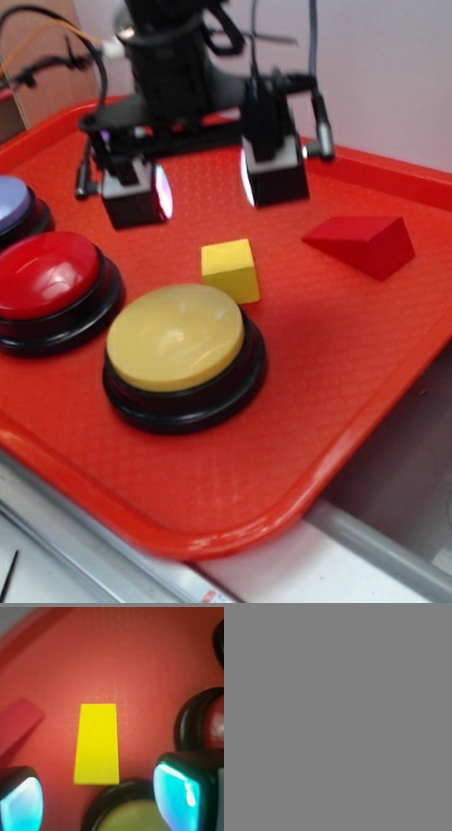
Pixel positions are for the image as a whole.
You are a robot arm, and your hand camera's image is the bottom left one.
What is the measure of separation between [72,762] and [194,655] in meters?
0.152

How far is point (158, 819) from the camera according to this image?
3.71 inches

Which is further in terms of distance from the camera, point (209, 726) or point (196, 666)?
point (196, 666)

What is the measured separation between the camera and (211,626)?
16.0 cm

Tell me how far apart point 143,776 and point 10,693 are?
138 millimetres

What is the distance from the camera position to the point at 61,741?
0.417 ft

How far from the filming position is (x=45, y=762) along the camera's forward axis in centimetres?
12.2

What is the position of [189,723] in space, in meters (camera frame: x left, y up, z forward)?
(-0.059, -0.004, 0.119)

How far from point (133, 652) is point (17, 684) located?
0.113m

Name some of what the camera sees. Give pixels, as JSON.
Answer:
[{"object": "cube", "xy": [97, 743]}]

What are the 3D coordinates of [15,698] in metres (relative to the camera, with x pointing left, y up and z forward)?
(0.087, 0.019, 0.131)

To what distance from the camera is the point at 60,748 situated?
0.126 metres

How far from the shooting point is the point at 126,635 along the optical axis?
15.1cm

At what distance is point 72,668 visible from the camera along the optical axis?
0.462 feet

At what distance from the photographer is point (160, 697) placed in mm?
140

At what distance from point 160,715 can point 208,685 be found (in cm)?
5.7

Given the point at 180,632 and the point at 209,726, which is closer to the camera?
the point at 209,726
